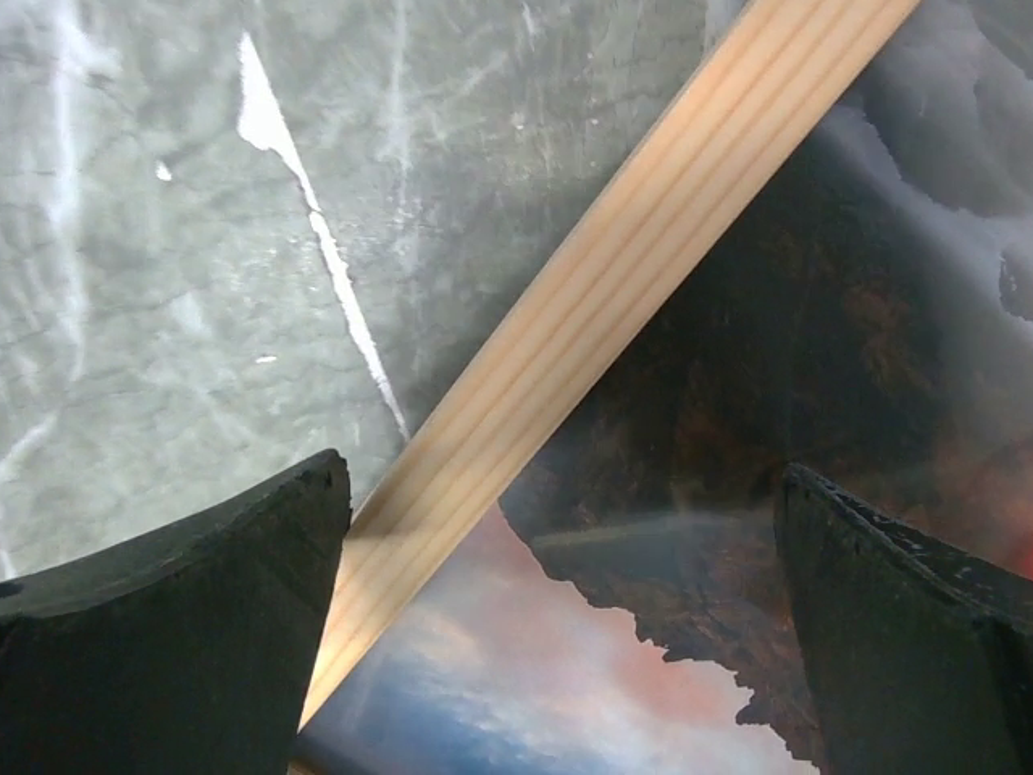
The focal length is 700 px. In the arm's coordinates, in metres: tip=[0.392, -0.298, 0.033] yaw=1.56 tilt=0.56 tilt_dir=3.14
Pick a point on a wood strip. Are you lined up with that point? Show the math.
Wood strip: at (801, 44)
Spot straight below the gripper: (571, 447)
Error right in the picture ≈ 0.039 m
Error up in the picture ≈ 0.082 m
Picture right, in the arm's axes = (cos(yaw), sin(yaw)) = (cos(1.56), sin(1.56)) = (0.011, 1.000)
Picture up, in the arm's axes = (-sin(yaw), cos(yaw)) = (-1.000, 0.011)
Move = error right · picture right + error up · picture up = 0.039 · (0.011, 1.000) + 0.082 · (-1.000, 0.011) = (-0.082, 0.040) m
Target = tip + move = (0.392, -0.298) + (-0.082, 0.040) = (0.310, -0.258) m
Distance to move = √((-0.082)² + 0.040²) = 0.091 m
Lined up (within 0.02 m)? 0.091 ≥ 0.02, so no
